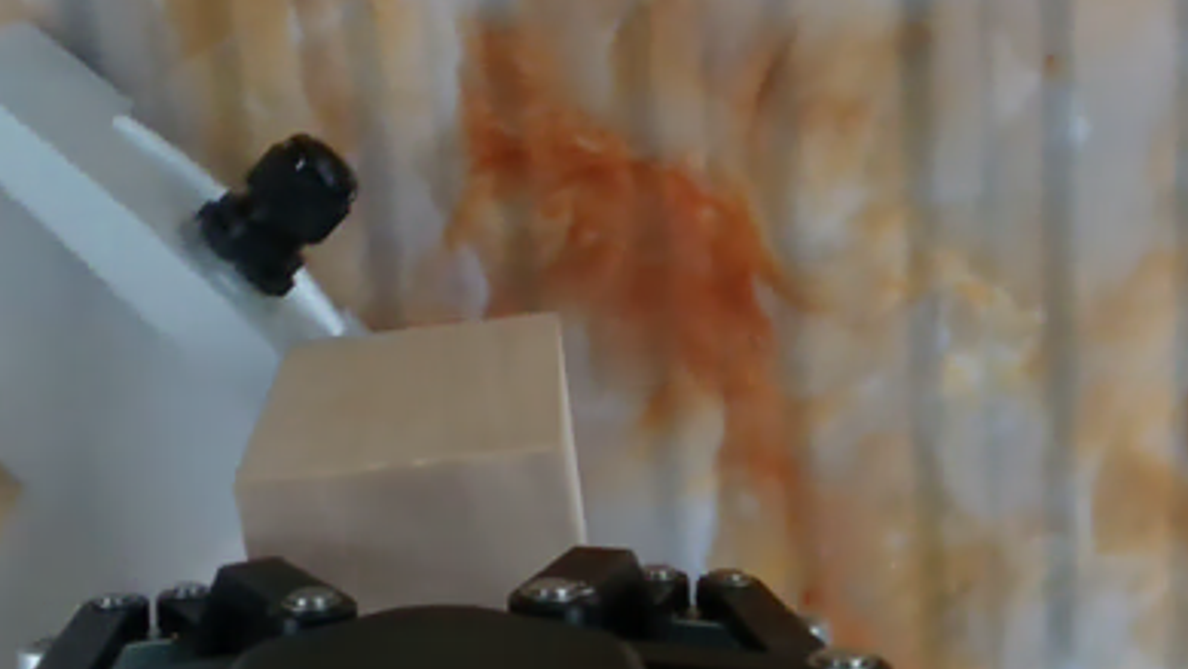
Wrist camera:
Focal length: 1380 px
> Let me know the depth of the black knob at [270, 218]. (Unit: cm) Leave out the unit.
32.9
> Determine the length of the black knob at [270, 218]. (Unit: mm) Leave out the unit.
36
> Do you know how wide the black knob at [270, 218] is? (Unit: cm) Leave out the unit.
2.3
